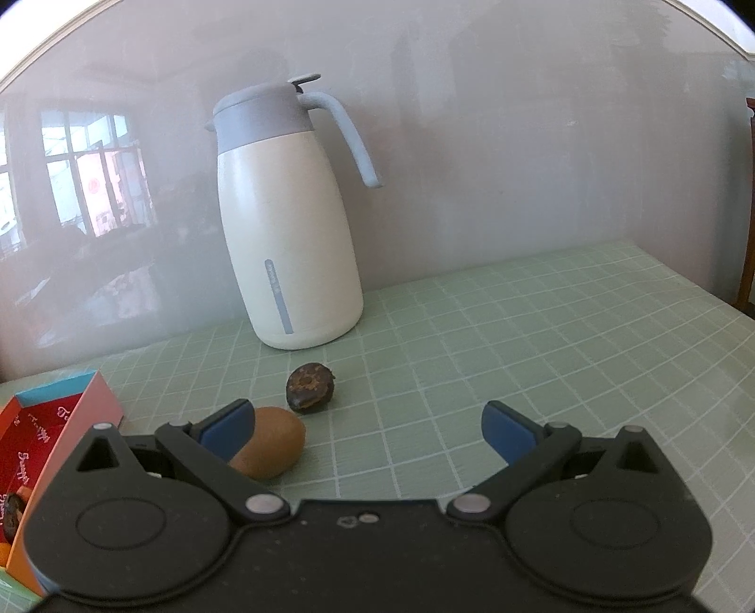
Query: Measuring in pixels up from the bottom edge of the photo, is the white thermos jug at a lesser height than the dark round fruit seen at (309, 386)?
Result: no
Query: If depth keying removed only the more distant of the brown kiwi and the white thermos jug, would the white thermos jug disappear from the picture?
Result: yes
